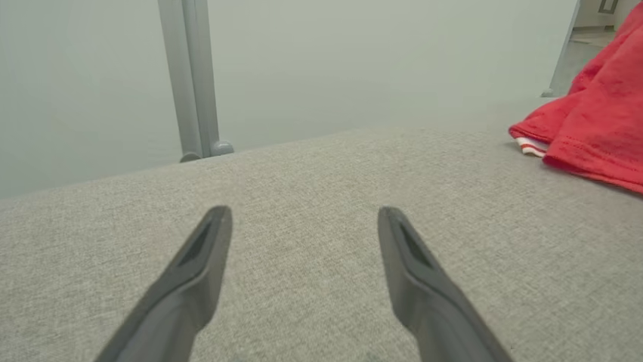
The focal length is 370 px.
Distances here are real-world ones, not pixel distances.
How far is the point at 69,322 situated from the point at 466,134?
0.332 m

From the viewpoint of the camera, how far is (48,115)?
469mm

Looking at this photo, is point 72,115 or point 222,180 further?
point 72,115

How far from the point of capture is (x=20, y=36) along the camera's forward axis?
1.380 feet

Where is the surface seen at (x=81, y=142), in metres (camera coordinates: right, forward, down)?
(-0.347, 0.505, -0.057)

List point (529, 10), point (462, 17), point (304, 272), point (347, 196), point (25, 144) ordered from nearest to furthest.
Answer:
point (304, 272), point (347, 196), point (25, 144), point (462, 17), point (529, 10)

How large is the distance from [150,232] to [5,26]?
42.2 cm

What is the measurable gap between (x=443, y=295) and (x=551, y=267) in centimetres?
13.3

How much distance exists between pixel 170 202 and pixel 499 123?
33.2cm

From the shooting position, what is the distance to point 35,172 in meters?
0.486

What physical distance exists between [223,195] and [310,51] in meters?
0.491

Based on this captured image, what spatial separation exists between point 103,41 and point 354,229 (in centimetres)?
46.4

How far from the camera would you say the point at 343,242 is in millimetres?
187

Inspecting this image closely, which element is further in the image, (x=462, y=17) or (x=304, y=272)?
(x=462, y=17)

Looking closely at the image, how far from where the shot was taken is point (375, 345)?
13.4 centimetres

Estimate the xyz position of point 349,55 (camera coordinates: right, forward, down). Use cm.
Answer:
(5.1, 70.1, -23.4)

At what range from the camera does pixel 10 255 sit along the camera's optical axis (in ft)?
0.544

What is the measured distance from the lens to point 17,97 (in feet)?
1.451

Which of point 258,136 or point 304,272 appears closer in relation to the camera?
point 304,272

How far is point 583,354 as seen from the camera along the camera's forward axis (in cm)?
13.8

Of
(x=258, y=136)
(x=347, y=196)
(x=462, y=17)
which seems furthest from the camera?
(x=462, y=17)

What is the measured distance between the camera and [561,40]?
1.023 m

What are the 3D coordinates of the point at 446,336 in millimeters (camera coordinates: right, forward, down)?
(24, 71, 30)
